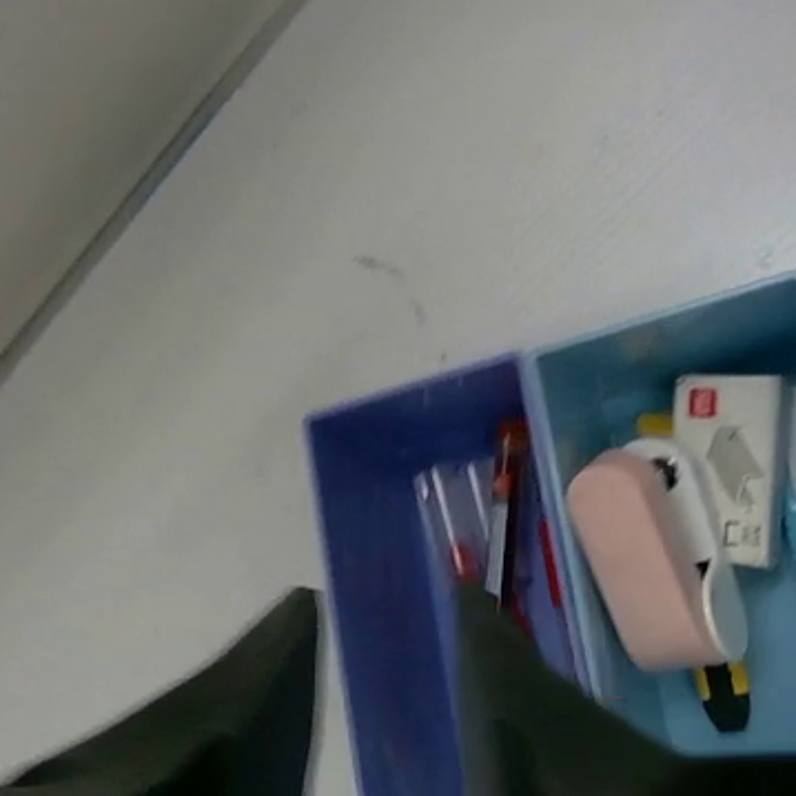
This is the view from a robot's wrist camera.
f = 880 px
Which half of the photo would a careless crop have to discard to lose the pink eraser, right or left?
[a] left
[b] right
b
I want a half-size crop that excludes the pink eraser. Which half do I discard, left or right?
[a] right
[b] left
a
